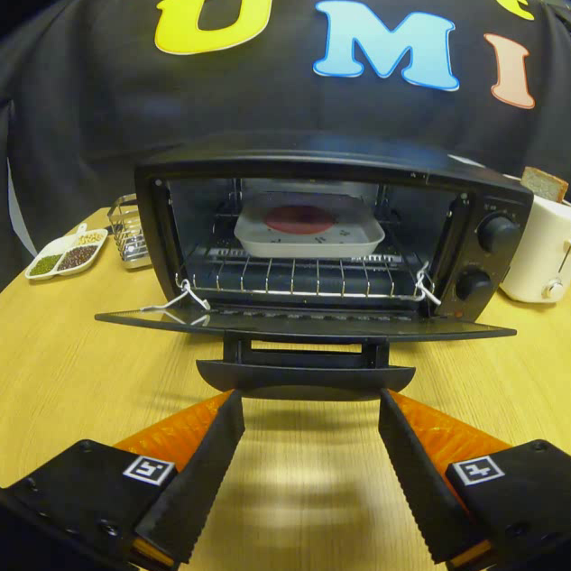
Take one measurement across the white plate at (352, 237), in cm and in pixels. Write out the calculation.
True span ≈ 15.0 cm
Opposite edges: (235, 224), (381, 226)
Span in the image = √((381 - 235)² + (226 - 224)²) = 146 px
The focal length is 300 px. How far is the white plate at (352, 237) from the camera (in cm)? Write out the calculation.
Distance from the camera = focal length × true span / span in the image = 300 × 15.0 / 146 = 30.8 cm
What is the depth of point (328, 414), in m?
0.21
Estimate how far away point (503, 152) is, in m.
0.60
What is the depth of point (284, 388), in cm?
14.5
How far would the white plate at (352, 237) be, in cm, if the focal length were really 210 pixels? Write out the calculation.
Distance from the camera = focal length × true span / span in the image = 210 × 15.0 / 146 = 21.6 cm
